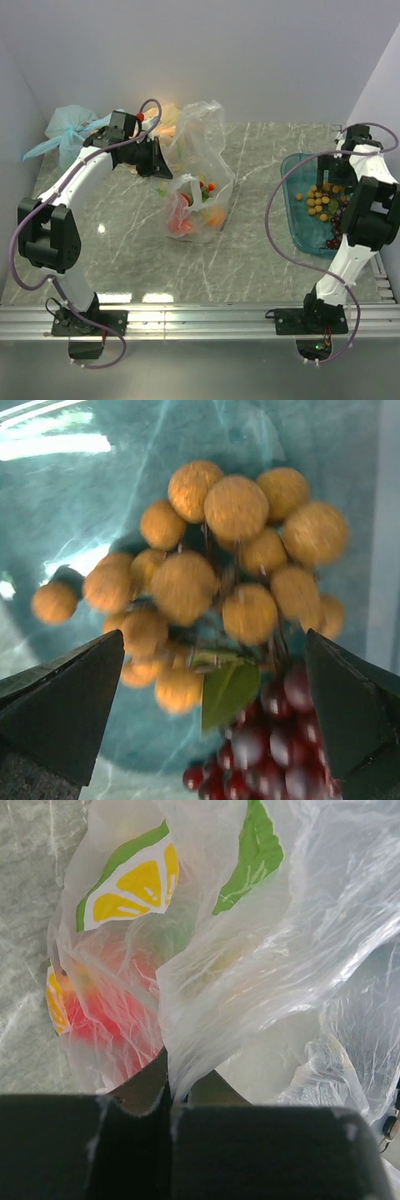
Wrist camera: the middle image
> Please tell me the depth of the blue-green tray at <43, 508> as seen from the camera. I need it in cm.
18.2
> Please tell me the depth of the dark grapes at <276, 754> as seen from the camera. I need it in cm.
17.5
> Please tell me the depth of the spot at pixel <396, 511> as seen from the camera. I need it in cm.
17.4
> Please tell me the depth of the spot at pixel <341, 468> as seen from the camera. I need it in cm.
16.4
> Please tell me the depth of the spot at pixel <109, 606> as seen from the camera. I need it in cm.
16.6
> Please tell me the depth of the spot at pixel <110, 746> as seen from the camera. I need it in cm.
29.0
